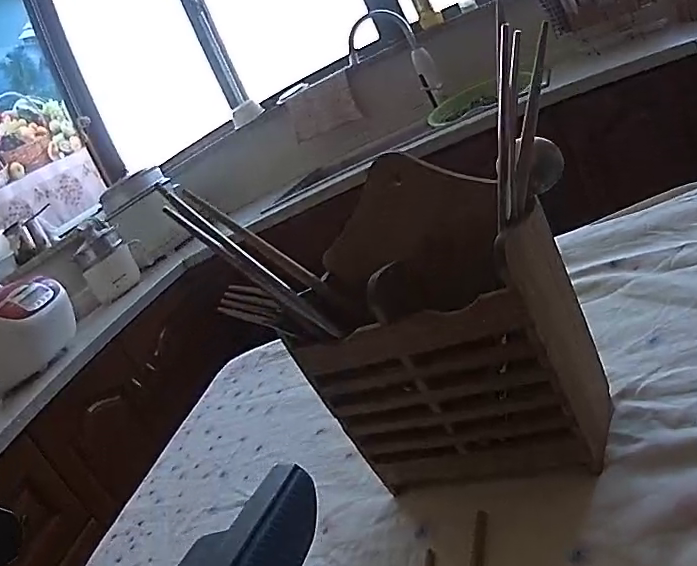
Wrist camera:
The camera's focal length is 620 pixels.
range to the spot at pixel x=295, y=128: 2.01 m
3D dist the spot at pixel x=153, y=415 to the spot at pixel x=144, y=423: 0.04 m
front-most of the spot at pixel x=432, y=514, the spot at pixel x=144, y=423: The spot at pixel x=432, y=514
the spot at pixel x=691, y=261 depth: 0.42 m
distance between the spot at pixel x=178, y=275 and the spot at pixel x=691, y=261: 1.45 m
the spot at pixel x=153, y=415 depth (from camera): 1.43 m
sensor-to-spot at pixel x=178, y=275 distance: 1.67 m
